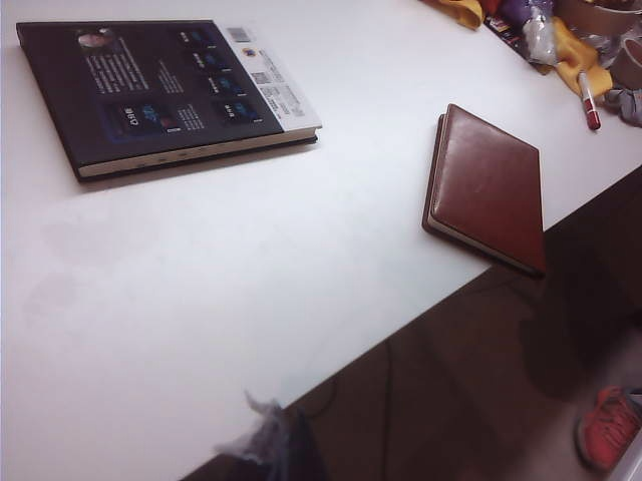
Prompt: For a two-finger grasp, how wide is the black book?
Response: 0.239 meters

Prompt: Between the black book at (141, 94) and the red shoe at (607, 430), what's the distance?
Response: 1.432 meters

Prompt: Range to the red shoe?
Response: 1.269 meters

